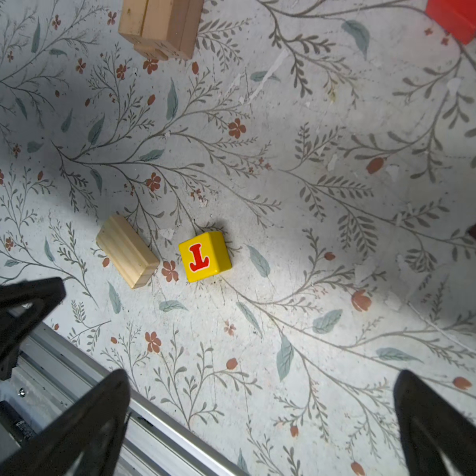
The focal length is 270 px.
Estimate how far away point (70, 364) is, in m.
0.282
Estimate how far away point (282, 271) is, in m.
0.190
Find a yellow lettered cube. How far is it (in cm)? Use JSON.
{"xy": [206, 260], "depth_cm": 19.1}
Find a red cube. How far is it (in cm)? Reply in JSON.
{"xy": [462, 17], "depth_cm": 13.5}
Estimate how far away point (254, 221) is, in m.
0.198
